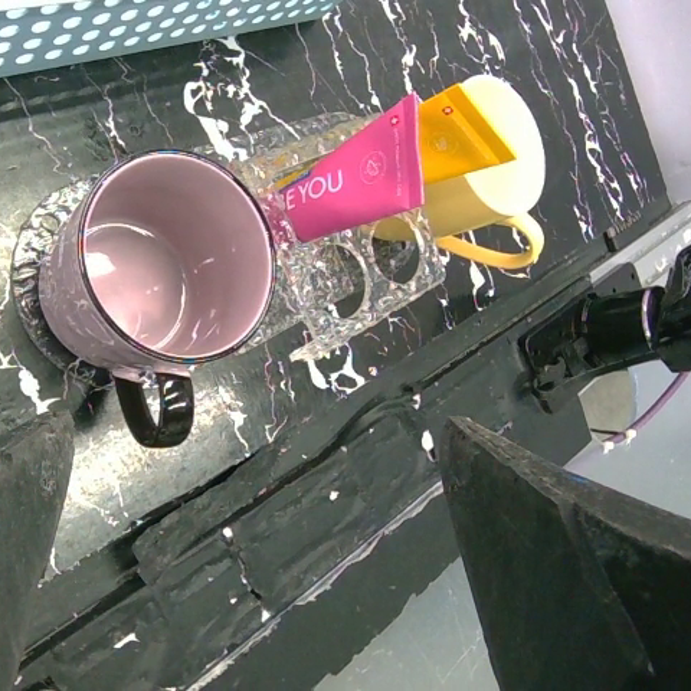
Report fingertip-to-yellow mug seen at x=488, y=197 range. Answer in mm.
Answer:
About 247 mm straight-line.
Is the purple mug seen at x=159, y=269 beyond where the jaws end up after a 70 mm advance along their pointing direction?
Answer:
Yes.
Is the purple mug seen at x=159, y=269 located at the right of the gripper, in this picture?
Answer:
No.
